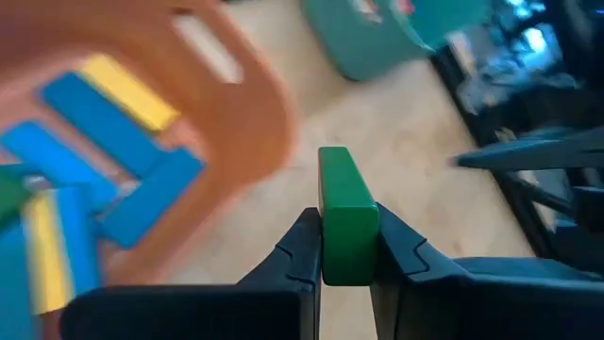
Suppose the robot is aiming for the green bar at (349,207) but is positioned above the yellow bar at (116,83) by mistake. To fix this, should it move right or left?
right
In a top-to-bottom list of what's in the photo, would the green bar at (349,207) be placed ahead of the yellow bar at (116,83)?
no
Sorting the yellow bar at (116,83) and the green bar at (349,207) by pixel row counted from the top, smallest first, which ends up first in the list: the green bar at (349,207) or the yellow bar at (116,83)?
the yellow bar
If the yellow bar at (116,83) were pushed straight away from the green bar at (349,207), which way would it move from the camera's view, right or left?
left
